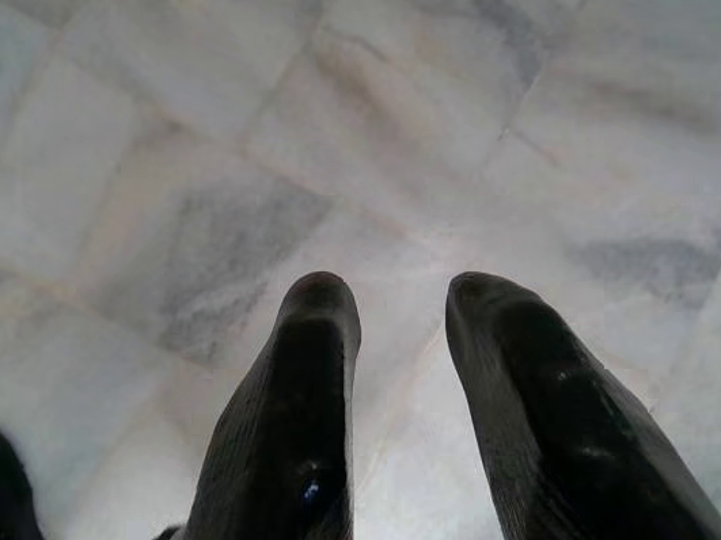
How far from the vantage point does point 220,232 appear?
2.234 ft

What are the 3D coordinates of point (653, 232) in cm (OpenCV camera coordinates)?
(38.9, -5.0, 73.7)

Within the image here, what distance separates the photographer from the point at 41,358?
0.646 meters

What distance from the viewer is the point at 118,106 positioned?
69.1 cm

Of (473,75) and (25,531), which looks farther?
(473,75)

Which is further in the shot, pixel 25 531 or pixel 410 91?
pixel 410 91

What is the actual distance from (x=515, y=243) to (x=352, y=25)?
1.191ft

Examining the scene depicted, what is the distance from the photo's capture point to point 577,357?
0.068m

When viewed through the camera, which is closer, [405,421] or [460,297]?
[460,297]

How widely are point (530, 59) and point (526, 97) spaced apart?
0.195 ft

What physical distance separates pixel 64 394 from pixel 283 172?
374mm

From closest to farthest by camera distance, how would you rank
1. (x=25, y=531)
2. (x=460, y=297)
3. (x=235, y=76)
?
1. (x=460, y=297)
2. (x=25, y=531)
3. (x=235, y=76)

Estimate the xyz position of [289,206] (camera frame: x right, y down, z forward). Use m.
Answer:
(-0.089, -0.080, 0.692)

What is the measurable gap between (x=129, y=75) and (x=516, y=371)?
75.6 cm

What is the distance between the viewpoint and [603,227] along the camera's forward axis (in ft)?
2.391

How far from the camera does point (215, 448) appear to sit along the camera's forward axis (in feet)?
0.205

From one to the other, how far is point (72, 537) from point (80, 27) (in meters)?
0.636

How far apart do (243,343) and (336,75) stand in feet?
1.208

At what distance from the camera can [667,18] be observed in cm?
84.3

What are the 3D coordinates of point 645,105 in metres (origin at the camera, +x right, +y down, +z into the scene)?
(0.411, -0.238, 0.795)

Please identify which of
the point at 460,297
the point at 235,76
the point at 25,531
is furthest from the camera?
the point at 235,76

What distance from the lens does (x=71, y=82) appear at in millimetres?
692

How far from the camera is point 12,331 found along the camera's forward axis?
647 millimetres
